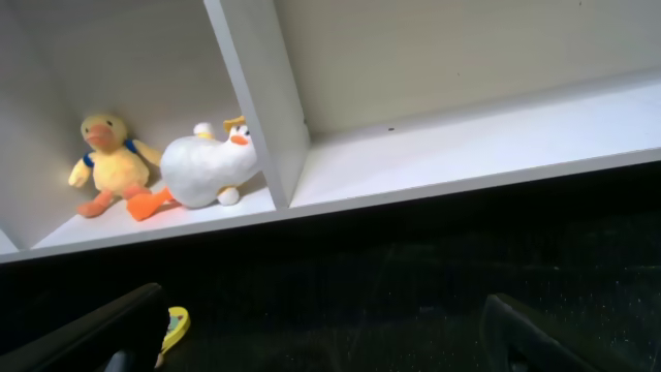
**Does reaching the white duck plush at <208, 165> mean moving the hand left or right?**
Left, no doubt.

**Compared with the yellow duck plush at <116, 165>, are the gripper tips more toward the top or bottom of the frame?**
The gripper tips are closer to the bottom edge than the yellow duck plush at <116, 165>.

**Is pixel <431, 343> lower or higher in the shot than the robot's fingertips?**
In the shot, pixel <431, 343> appears lower than the robot's fingertips.

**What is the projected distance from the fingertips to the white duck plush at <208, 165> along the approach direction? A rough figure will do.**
235 millimeters ahead.

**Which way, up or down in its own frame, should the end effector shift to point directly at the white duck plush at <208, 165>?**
In the tool frame, pointing straight at the white duck plush at <208, 165> requires the gripper to move down.

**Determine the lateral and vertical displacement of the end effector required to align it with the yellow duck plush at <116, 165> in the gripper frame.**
The gripper should go 278 millimeters to the left and 104 millimeters down.

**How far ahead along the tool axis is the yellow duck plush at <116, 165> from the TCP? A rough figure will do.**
Around 315 millimeters forward.

